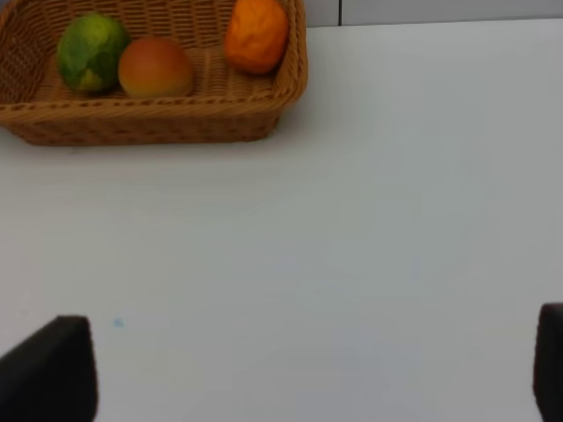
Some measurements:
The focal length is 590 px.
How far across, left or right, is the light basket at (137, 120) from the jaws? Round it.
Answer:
13 cm to the left.
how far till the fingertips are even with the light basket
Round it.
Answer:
Approx. 39 cm.
